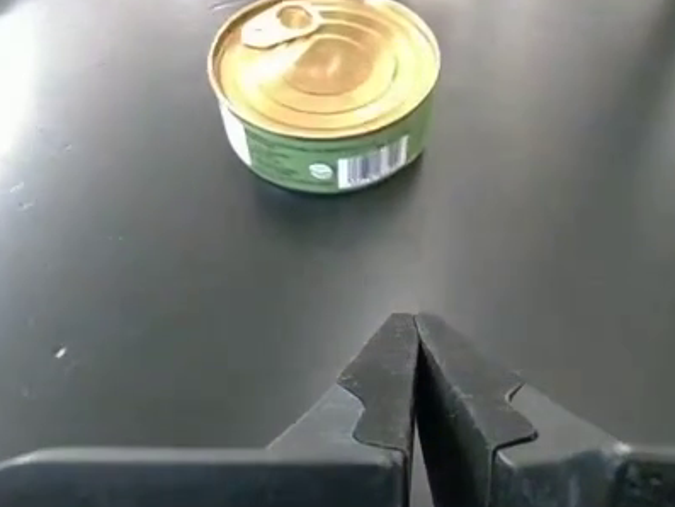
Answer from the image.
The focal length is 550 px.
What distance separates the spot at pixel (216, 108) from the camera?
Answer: 0.233 m
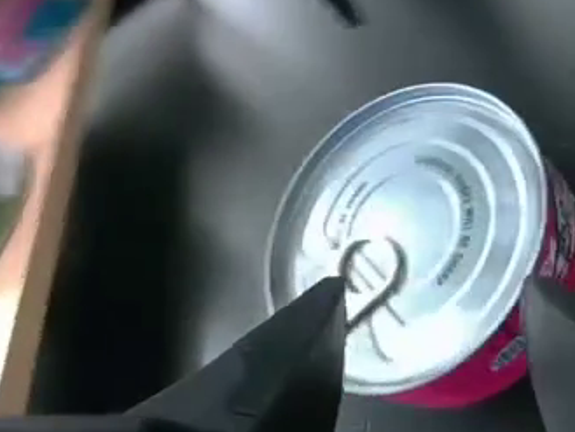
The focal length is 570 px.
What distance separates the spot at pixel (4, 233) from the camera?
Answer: 0.277 m
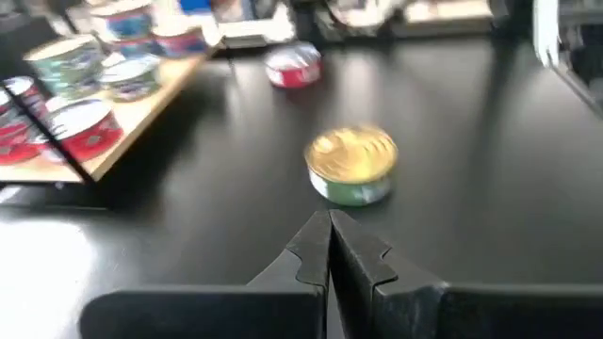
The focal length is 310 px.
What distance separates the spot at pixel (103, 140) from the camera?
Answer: 0.329 m
